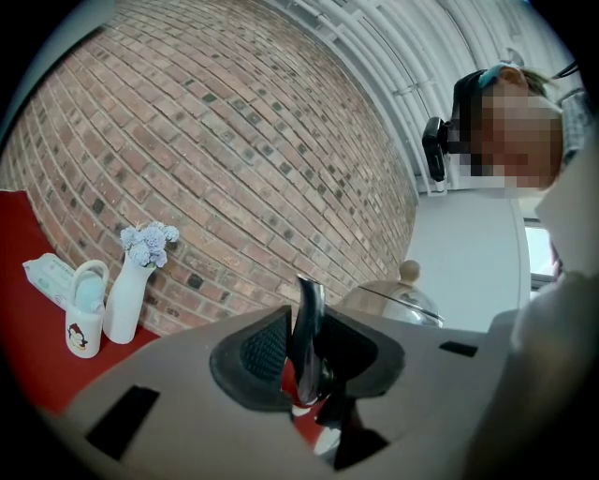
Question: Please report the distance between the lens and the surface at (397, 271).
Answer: 1.078 meters

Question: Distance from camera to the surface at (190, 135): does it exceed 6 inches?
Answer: Yes

